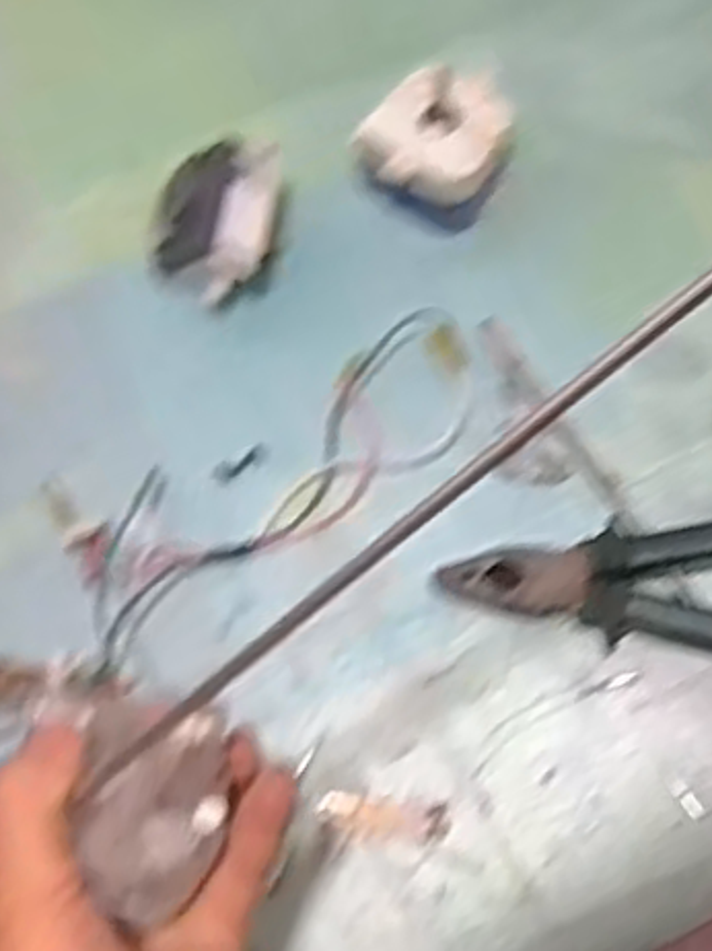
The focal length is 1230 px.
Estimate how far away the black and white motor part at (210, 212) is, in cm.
55.0
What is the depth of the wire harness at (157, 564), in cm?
52.7
